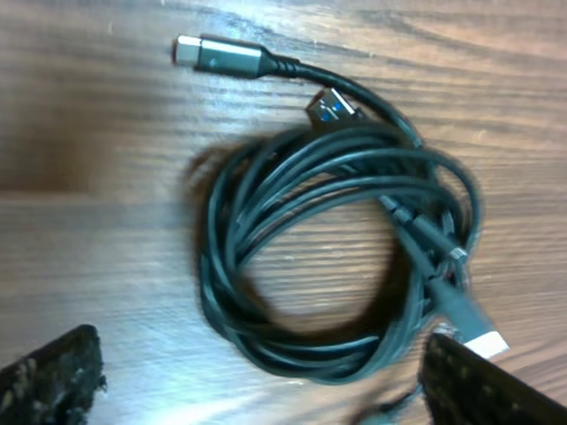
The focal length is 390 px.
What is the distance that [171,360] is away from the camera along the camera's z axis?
0.157 m

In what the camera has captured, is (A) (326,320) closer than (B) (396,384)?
Yes

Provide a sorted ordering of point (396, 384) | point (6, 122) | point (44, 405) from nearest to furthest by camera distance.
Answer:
point (44, 405)
point (6, 122)
point (396, 384)

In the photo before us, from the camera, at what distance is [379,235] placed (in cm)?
17.5

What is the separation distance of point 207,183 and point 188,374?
8.3 cm

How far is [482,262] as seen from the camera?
0.199m

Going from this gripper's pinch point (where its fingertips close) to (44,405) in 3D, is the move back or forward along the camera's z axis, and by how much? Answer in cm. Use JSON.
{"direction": "back", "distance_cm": 2.5}

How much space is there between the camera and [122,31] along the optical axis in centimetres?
12.1

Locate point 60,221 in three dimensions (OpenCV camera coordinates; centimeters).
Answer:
(-7.7, 0.3, 12.9)

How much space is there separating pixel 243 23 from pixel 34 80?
0.071m

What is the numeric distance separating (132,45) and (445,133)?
5.18 inches

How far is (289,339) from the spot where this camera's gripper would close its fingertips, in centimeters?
7.4

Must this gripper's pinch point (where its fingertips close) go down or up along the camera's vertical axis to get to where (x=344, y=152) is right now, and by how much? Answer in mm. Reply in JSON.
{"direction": "up", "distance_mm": 55}

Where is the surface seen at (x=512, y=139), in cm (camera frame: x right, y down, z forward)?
(10.8, -3.4, 18.5)

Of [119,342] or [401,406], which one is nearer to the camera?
[119,342]

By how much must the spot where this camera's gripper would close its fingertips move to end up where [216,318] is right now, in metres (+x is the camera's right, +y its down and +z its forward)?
(-0.021, 0.008, 0.055)

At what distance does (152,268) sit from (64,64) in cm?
7.6

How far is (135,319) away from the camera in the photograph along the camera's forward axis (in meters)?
0.147

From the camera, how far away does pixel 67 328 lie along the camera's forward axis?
139 millimetres

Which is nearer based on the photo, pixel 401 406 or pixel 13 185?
pixel 13 185

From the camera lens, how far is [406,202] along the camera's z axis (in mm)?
152

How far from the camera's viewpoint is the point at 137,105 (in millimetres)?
128

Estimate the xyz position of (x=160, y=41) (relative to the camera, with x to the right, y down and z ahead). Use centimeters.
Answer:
(-4.1, -5.7, 12.5)

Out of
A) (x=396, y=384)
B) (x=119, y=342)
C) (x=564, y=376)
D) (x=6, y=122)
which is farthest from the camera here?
(x=564, y=376)

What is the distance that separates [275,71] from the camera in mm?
139

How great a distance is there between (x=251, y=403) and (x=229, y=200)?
0.099 meters

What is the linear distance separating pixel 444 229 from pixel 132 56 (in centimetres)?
13.5
